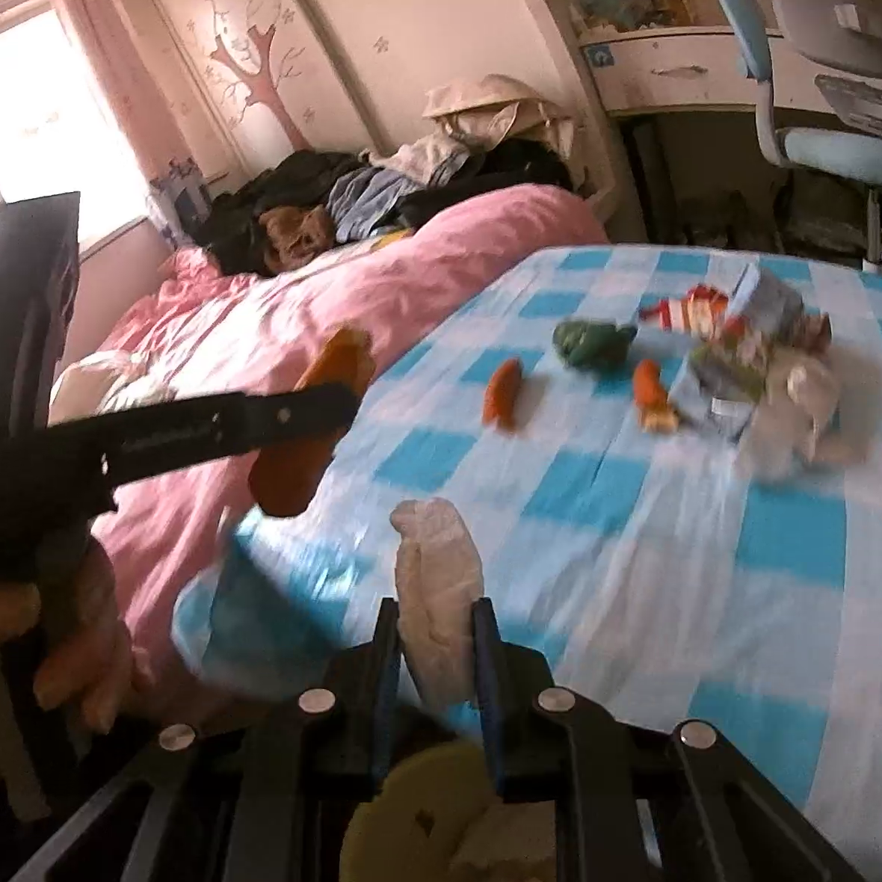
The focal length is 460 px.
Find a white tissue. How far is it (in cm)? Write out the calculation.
Position in the image: (438, 565)
Edges: (399, 607), (473, 601)
Size in the image = √((473 - 399)² + (607 - 601)²) = 74 px
True size ≈ 1.9 cm
Depth = focal length · true size / size in the image = 460 · 1.9 / 74 = 11.8 cm
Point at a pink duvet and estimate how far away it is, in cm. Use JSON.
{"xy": [226, 345], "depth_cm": 59.9}
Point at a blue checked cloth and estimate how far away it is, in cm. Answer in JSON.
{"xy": [737, 599], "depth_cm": 15.5}
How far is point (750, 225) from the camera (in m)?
0.909
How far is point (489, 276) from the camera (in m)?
0.489
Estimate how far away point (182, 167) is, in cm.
103.7
